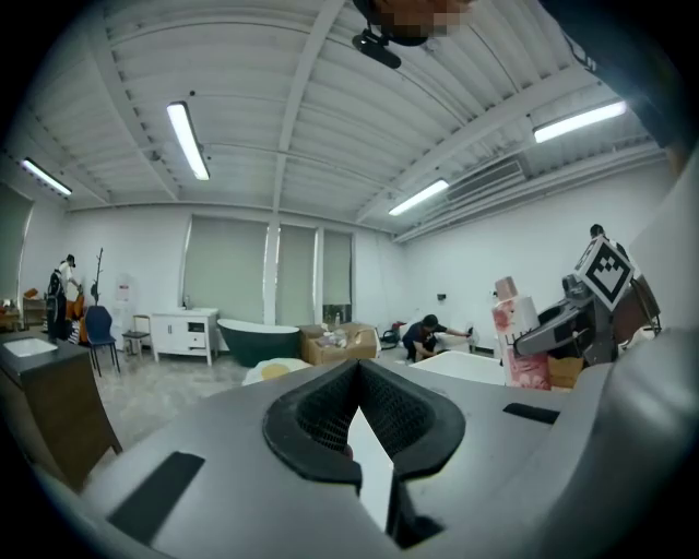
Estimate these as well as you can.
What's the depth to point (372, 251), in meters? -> 3.892 meters
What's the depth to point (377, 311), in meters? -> 3.753 meters
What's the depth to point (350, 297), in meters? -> 3.693 meters
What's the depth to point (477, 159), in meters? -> 1.654 meters
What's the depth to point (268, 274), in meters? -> 2.842 meters
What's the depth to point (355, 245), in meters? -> 3.698 meters
